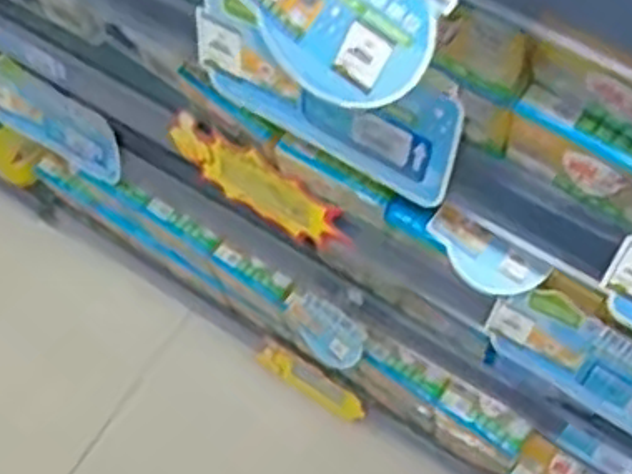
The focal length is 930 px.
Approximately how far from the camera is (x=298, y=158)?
0.775 meters

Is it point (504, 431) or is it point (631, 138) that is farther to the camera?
point (504, 431)

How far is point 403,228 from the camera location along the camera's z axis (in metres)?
0.745

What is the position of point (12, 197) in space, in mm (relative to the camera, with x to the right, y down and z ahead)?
(-482, -64, 1512)

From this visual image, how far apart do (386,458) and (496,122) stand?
1051 millimetres

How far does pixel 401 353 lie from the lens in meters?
1.080

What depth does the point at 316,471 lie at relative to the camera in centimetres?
150.8

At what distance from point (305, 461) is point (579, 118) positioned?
1.107m

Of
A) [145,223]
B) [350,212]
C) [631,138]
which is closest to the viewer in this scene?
[631,138]

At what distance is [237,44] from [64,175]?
772 millimetres

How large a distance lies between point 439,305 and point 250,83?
372mm

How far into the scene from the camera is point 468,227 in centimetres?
71.5

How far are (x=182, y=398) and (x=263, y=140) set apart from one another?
30.85 inches

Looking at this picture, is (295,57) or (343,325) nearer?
(295,57)

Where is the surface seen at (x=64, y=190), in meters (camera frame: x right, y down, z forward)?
(-0.361, -0.067, 1.362)

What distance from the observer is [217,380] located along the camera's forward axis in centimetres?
148.4

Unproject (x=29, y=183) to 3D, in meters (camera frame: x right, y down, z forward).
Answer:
(-0.421, -0.079, 1.396)

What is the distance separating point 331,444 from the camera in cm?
150.3

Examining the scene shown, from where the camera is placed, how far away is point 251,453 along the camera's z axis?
1511 mm

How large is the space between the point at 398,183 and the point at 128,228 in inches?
29.89

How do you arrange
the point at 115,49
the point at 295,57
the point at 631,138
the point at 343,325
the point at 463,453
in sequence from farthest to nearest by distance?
the point at 463,453
the point at 343,325
the point at 115,49
the point at 631,138
the point at 295,57

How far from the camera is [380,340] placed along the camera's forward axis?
1093 millimetres

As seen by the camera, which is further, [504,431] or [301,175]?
[504,431]
